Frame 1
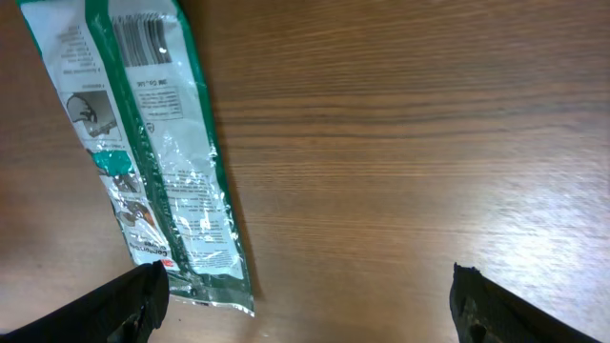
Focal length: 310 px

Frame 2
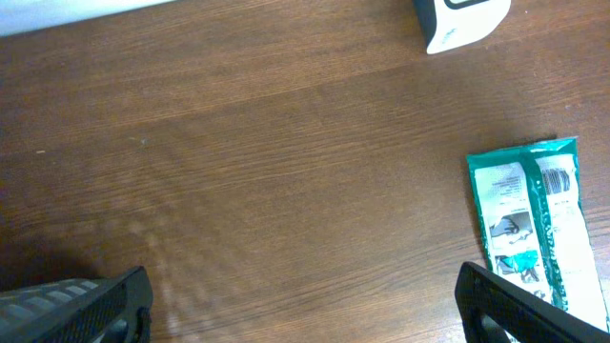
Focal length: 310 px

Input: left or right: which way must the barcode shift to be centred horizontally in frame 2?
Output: left
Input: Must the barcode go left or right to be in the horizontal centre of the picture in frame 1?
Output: right
